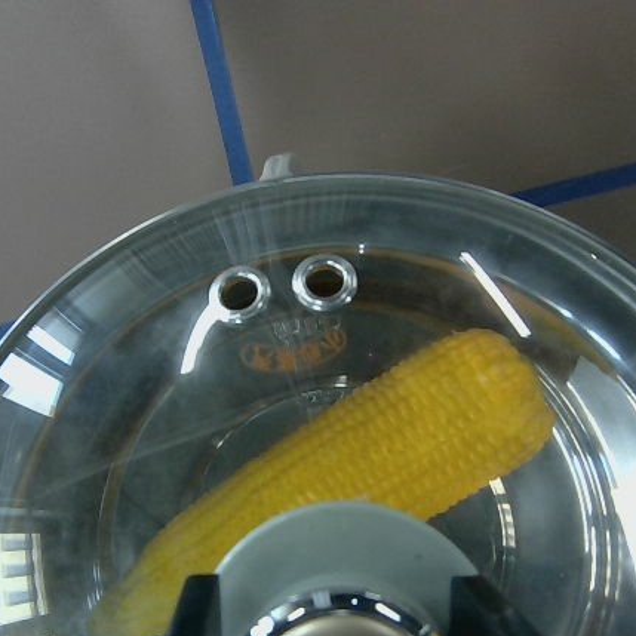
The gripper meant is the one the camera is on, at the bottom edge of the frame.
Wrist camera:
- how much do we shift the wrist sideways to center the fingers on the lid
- 94 mm left.
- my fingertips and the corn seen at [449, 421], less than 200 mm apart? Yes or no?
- Yes.
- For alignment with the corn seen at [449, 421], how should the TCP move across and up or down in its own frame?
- 40 mm right / 32 mm up.
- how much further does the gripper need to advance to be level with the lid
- 52 mm.
